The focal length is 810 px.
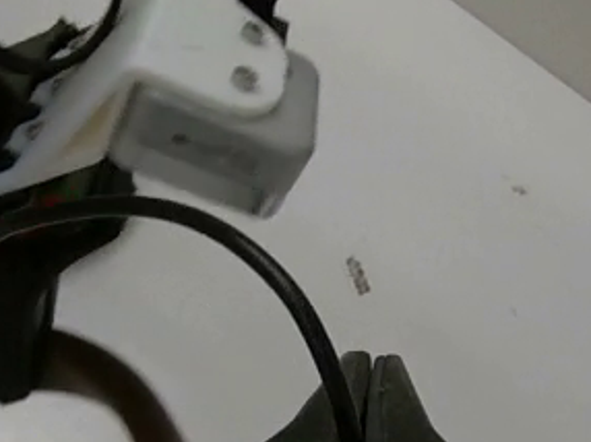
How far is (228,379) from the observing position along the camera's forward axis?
19.92 inches

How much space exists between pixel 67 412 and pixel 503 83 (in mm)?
456

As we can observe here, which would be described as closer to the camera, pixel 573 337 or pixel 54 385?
pixel 54 385

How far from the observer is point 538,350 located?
548 millimetres

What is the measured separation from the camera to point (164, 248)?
559 millimetres

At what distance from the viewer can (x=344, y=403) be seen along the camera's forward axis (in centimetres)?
11.1

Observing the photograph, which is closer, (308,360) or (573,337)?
(308,360)

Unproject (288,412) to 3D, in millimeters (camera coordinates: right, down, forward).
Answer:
(-4, 117, 497)

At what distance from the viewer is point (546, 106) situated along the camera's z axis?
0.70 metres

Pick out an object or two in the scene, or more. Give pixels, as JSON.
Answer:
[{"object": "thin black cable", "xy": [282, 277]}]

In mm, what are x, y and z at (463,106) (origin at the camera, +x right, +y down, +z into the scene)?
(144, -98, 689)

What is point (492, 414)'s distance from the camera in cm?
51.2

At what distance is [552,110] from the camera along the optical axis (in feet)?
2.31

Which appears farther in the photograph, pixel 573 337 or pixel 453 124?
pixel 453 124

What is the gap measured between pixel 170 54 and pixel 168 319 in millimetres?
361

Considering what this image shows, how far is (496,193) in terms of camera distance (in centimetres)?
63.2

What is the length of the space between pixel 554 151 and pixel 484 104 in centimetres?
7.4

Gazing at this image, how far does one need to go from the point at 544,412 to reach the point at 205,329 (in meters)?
0.23
